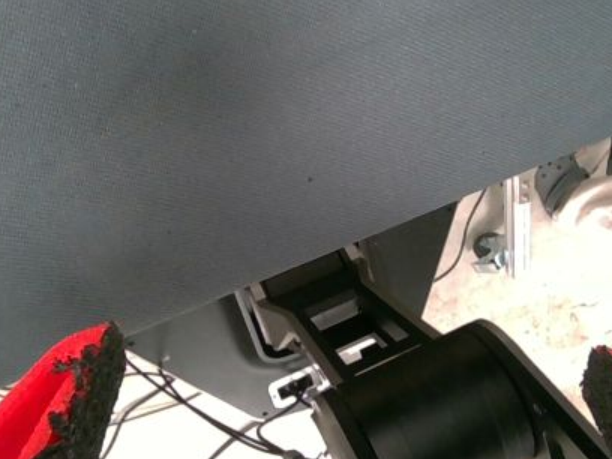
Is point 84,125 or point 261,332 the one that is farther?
point 261,332

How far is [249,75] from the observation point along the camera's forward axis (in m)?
0.149

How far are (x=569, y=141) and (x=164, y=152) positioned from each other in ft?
0.427

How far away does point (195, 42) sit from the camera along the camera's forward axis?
0.141 meters

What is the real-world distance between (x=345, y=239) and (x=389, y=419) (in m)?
0.311

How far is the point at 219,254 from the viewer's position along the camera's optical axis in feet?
0.549

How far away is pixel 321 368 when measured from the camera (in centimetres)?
59.8

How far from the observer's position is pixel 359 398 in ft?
1.534

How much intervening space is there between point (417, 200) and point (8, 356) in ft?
0.415

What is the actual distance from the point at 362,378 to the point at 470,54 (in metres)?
0.364

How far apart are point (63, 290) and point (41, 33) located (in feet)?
0.218

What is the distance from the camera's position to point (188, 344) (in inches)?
34.06

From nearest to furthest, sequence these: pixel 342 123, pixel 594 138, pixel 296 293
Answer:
pixel 342 123 → pixel 594 138 → pixel 296 293

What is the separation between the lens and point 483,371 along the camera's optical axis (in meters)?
0.467

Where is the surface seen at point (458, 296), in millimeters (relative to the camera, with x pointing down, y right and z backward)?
(152, 346, -1334)

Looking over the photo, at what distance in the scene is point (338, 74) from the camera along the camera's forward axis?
0.156 m

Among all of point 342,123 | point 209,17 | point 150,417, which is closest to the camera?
point 209,17

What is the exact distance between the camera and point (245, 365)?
0.898 m

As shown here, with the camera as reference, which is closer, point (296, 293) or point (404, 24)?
point (404, 24)

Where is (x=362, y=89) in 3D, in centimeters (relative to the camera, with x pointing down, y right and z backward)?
(-3.9, 1.5, -16.0)

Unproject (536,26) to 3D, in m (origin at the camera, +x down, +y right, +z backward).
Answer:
(-0.060, 0.067, -0.169)

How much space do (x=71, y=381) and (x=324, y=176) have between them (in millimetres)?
103
